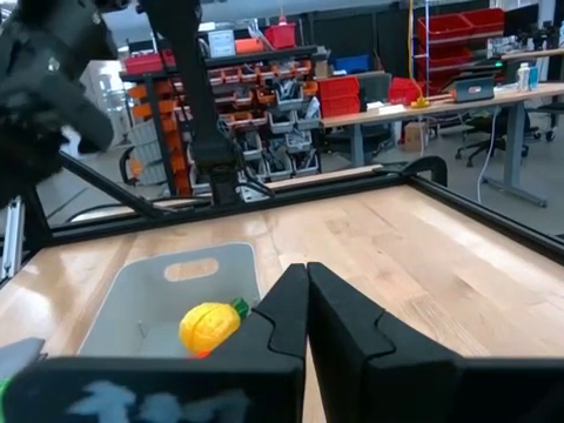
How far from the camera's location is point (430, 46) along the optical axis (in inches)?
142.64

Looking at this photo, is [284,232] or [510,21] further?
[510,21]

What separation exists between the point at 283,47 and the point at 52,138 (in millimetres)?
2017

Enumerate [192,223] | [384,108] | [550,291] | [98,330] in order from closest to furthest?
[98,330] → [550,291] → [192,223] → [384,108]

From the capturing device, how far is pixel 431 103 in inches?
91.22

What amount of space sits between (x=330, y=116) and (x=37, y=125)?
6.967 feet

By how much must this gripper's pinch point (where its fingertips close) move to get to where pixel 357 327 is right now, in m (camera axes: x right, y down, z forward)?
(0.007, 0.002, -0.042)

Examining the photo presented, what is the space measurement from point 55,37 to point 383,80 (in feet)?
8.38

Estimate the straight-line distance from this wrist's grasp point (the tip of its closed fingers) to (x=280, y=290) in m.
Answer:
0.03

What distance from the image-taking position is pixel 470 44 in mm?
3683

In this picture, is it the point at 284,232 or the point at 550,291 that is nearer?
the point at 550,291

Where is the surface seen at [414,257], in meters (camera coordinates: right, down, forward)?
(0.168, 0.059, 0.492)

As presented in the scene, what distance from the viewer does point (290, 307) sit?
0.07 meters

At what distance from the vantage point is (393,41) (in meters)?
3.65

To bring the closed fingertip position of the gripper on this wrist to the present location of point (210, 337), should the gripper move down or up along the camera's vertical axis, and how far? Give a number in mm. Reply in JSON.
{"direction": "down", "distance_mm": 94}

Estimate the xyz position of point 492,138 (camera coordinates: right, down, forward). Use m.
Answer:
(1.556, -0.543, 2.868)

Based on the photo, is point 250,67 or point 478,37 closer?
point 250,67

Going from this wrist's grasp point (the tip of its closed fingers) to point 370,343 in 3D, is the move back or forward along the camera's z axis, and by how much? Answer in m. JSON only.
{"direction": "back", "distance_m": 0.048}

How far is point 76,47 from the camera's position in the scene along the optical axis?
275 mm

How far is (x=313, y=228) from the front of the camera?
0.62m

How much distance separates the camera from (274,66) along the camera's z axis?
2.05 metres

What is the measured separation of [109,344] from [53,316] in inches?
7.86

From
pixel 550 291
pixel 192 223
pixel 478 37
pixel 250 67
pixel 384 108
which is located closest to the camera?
pixel 550 291

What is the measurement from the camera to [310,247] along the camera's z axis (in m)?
0.56

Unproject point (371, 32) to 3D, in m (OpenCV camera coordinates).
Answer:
(0.848, -1.695, 3.631)

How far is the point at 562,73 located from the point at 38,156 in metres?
4.08

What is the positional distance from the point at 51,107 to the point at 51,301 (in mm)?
387
